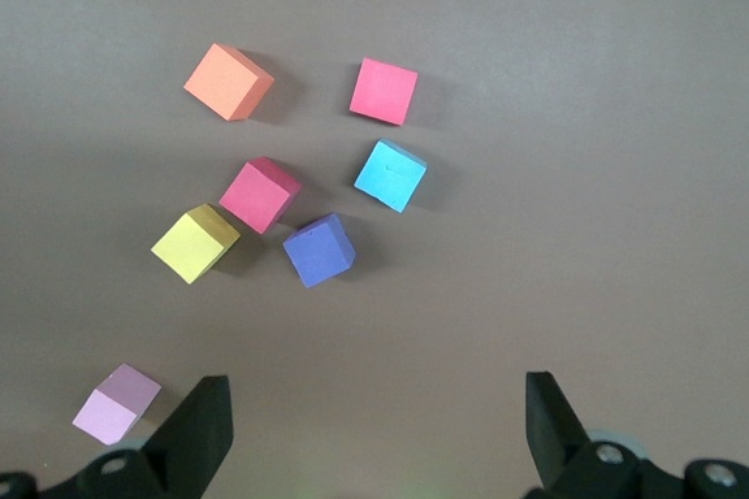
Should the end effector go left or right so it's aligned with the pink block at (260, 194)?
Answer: left
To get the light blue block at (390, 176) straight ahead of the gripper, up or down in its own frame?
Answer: up
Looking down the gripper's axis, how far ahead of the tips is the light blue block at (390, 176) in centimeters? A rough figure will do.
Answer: 40 centimetres
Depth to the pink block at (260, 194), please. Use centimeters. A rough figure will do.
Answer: 56 centimetres
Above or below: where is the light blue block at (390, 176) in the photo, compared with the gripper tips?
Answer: above
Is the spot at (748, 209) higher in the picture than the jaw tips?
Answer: yes
